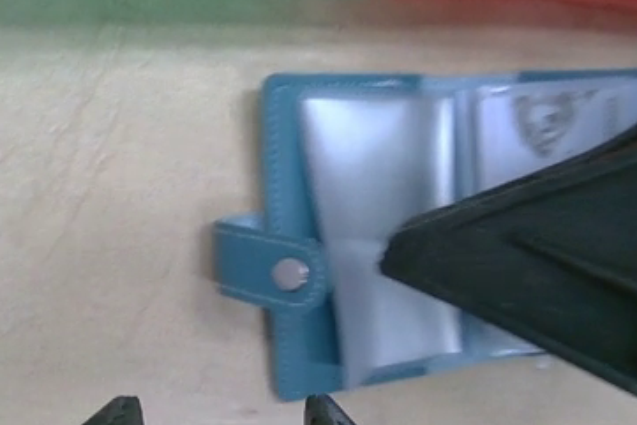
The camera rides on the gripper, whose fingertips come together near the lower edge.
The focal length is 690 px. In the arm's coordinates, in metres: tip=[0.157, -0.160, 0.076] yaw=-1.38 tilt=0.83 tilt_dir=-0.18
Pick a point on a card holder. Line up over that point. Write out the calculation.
Card holder: pixel (299, 258)
Where the gripper would land: (149, 364)
Offset right in the picture ≈ 0.036 m
Offset up in the picture ≈ 0.033 m
Picture right, in the arm's axes = (cos(yaw), sin(yaw)) = (cos(-1.38), sin(-1.38)) = (0.190, -0.982)
Picture up, in the arm's axes = (-sin(yaw), cos(yaw)) = (0.982, 0.190)
Move = offset right · picture right + offset up · picture up = 0.036 · (0.190, -0.982) + 0.033 · (0.982, 0.190) = (0.039, -0.029) m
Target = tip + move = (0.157, -0.160) + (0.039, -0.029) = (0.196, -0.189) m
Length of the move = √(0.039² + (-0.029)²) = 0.049 m
Lined up before the move (within 0.02 m)? 0.049 ≥ 0.02, so no
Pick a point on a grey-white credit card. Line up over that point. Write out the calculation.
Grey-white credit card: pixel (530, 124)
Where the gripper would land: (149, 364)
Offset right in the picture ≈ 0.132 m
Offset up in the picture ≈ 0.079 m
Picture right, in the arm's axes = (cos(yaw), sin(yaw)) = (cos(-1.38), sin(-1.38)) = (0.190, -0.982)
Picture up, in the arm's axes = (-sin(yaw), cos(yaw)) = (0.982, 0.190)
Move = offset right · picture right + offset up · picture up = 0.132 · (0.190, -0.982) + 0.079 · (0.982, 0.190) = (0.103, -0.115) m
Target = tip + move = (0.157, -0.160) + (0.103, -0.115) = (0.260, -0.275) m
Length of the move = √(0.103² + (-0.115)²) = 0.154 m
Lined up before the move (within 0.02 m)? 0.154 ≥ 0.02, so no
